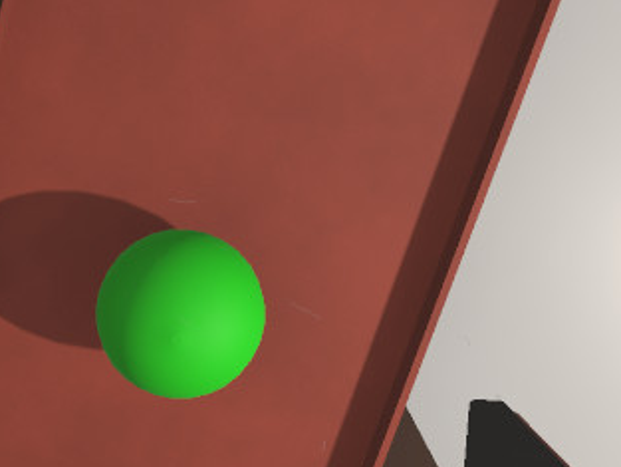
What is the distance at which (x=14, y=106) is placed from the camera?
26.3 centimetres

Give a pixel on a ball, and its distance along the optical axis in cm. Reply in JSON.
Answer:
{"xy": [179, 312], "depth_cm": 22.7}

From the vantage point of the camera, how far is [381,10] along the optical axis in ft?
0.90

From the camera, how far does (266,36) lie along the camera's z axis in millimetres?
270

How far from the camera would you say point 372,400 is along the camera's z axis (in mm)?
300

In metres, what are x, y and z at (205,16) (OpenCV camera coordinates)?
(-0.037, -0.075, 0.266)

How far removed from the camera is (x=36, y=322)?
0.912 feet

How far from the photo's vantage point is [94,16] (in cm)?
26.1

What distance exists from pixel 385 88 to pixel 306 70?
0.03m

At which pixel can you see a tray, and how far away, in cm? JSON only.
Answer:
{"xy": [247, 126], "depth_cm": 27.5}

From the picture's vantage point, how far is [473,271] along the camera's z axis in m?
0.30

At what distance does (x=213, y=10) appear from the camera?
26.6 centimetres

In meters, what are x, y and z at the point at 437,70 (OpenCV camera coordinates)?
(0.045, -0.058, 0.280)
